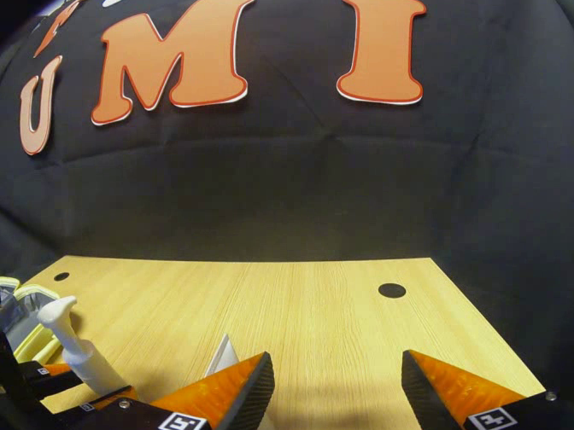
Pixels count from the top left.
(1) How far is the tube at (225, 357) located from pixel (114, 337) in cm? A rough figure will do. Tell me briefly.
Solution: About 32 cm.
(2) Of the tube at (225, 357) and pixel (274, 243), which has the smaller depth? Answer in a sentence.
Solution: The tube at (225, 357) is closer.
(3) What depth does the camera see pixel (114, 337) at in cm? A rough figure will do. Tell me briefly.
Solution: Depth: 35 cm.
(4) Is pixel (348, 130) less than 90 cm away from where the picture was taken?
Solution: yes
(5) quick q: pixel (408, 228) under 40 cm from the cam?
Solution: no
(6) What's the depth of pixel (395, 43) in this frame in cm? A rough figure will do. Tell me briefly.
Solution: Somewhere near 39 cm.
